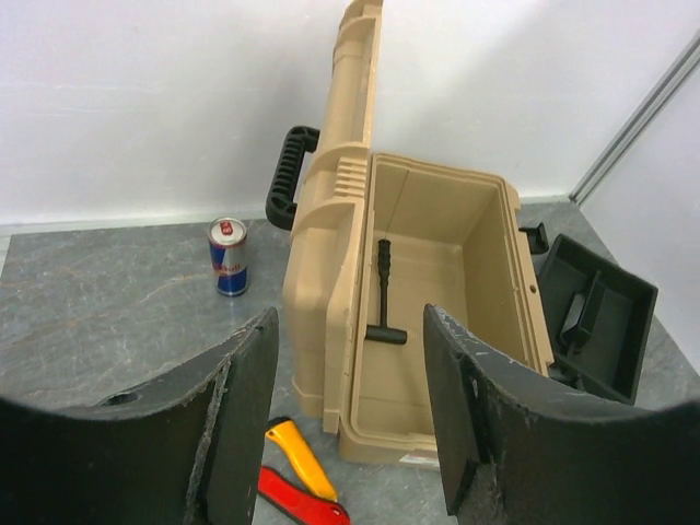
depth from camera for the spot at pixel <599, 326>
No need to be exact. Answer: 31 inches
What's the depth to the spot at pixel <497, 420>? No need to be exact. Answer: 3 inches
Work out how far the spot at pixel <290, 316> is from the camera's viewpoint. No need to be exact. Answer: 10 inches
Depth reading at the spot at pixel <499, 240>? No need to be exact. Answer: 26 inches
